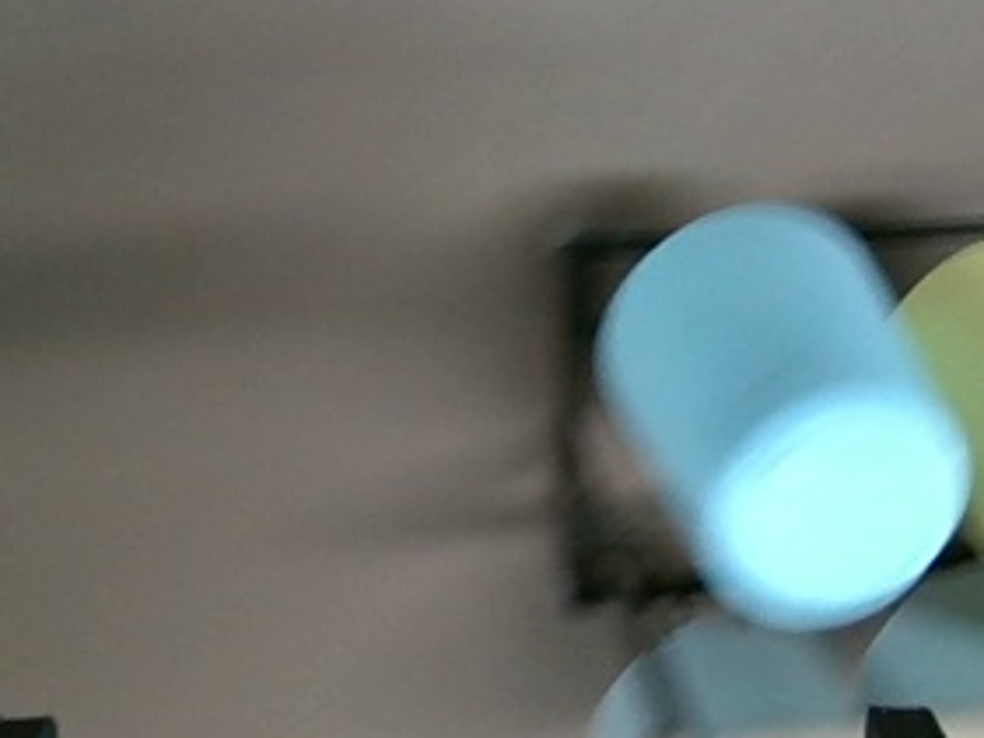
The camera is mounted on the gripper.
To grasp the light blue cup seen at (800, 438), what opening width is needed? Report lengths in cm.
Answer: 6.6 centimeters
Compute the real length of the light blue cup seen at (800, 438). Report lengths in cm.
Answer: 10.3 centimeters
